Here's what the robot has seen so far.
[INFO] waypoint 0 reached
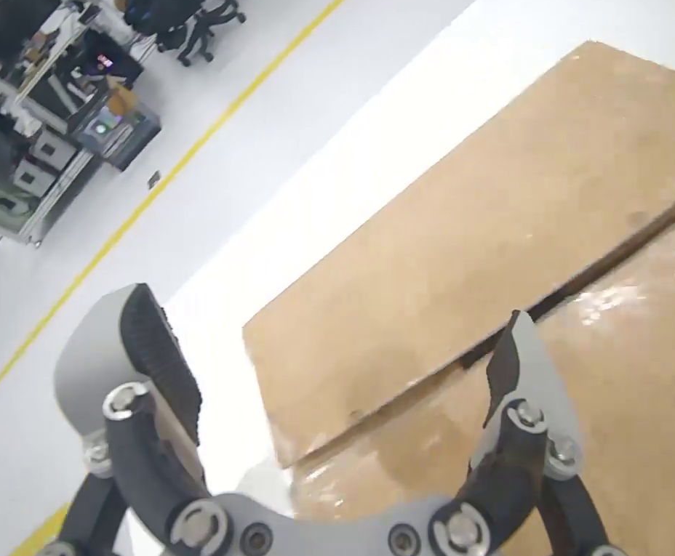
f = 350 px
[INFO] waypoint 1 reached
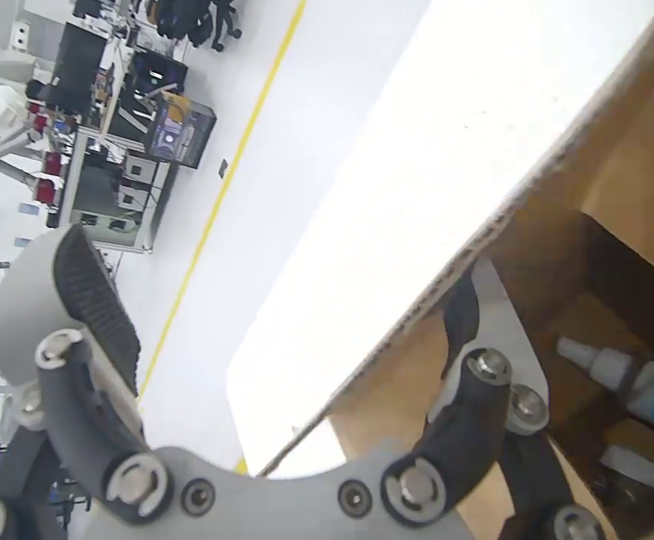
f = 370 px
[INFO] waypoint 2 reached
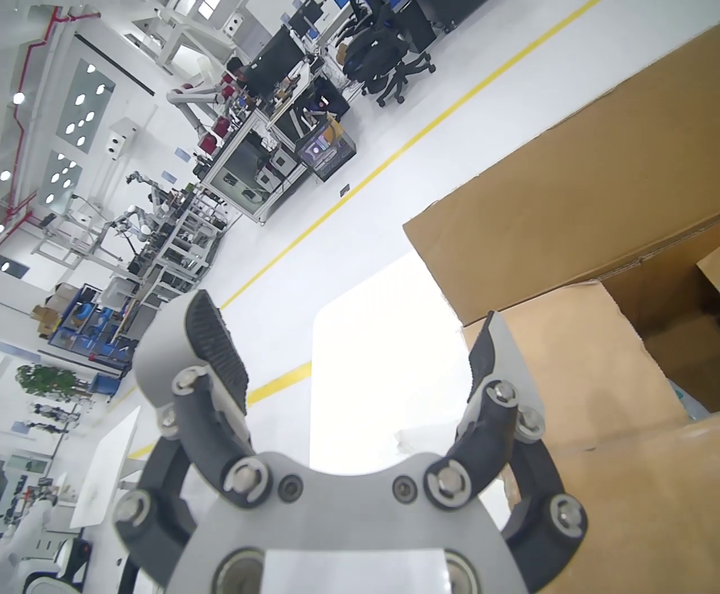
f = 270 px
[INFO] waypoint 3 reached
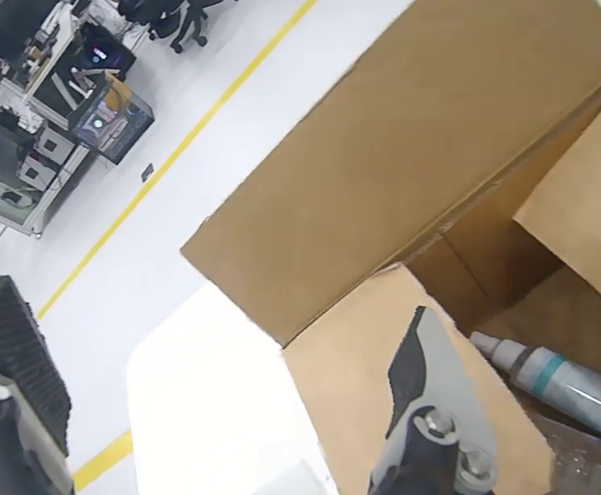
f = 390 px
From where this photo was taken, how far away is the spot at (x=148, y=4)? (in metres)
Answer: 2.660 m.
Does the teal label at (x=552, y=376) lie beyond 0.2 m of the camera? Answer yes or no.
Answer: Yes.
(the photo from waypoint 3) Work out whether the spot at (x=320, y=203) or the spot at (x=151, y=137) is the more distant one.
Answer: The spot at (x=151, y=137).
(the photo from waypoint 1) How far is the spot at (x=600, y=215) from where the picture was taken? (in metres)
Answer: 0.195 m.
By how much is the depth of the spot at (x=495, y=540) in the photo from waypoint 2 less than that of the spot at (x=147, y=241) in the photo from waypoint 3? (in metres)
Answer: 1.991 m.
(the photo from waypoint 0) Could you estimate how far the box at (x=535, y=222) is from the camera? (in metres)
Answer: 0.182 m.
